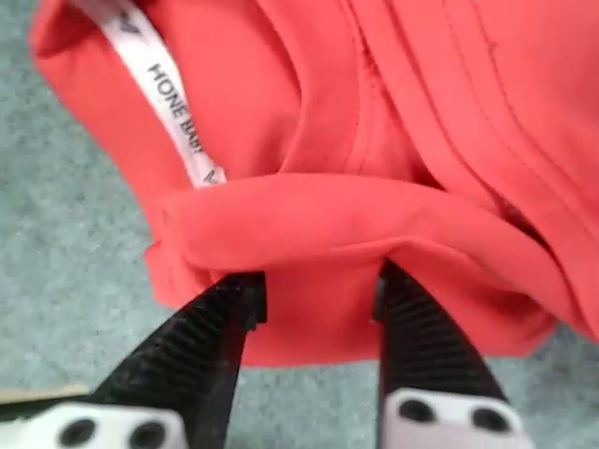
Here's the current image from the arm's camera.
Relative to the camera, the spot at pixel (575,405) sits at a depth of 17.5 cm.
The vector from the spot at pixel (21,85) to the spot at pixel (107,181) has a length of 3.5 cm.
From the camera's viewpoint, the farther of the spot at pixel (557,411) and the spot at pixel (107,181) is the spot at pixel (557,411).
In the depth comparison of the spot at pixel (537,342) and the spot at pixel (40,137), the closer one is the spot at pixel (40,137).
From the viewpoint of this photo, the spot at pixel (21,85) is 12.2 cm away.
